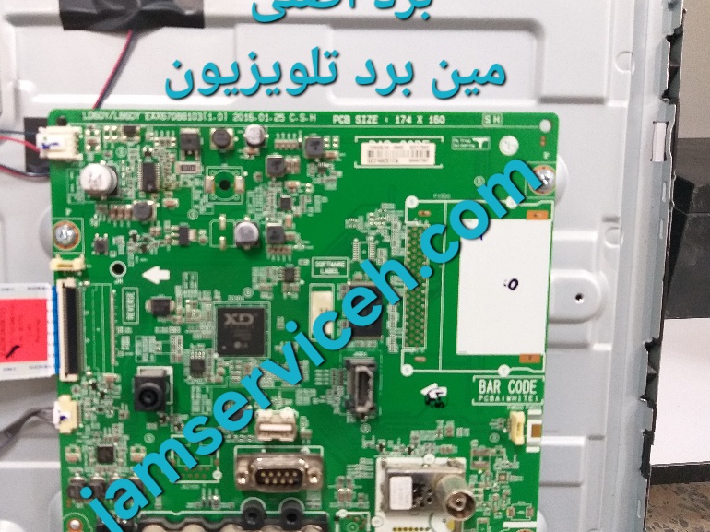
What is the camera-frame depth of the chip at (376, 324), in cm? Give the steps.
Edge pixels: (364, 284), (367, 338)
Actual size across the line of sight ≈ 1.9 cm
Size in pixels = √((367 − 364)² + (338 − 284)²) = 54 px
Focal length ≈ 640 px
Distance = focal length × actual size / size in pixels = 640 × 1.9 / 54 = 22.5 cm
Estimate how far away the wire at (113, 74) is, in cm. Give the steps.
Edge pixels: (134, 31), (97, 109)
Actual size across the line of sight ≈ 3.0 cm
Size in pixels = √((134 − 97)² + (109 − 31)²) = 86 px
Distance = focal length × actual size / size in pixels = 640 × 3.0 / 86 = 22.3 cm
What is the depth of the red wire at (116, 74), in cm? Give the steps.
Edge pixels: (133, 31), (97, 109)
Actual size across the line of sight ≈ 3.0 cm
Size in pixels = √((133 − 97)² + (109 − 31)²) = 86 px
Distance = focal length × actual size / size in pixels = 640 × 3.0 / 86 = 22.3 cm
